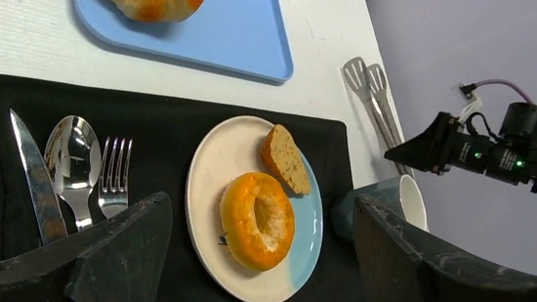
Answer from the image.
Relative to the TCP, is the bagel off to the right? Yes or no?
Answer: no
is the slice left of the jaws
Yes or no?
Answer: no
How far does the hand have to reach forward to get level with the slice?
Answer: approximately 0.203 meters
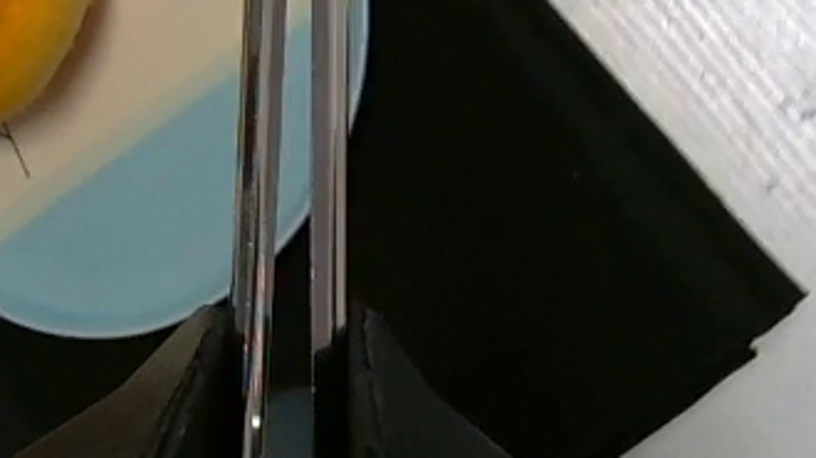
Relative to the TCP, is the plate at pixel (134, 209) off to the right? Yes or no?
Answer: no
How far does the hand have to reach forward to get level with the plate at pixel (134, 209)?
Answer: approximately 0.131 meters
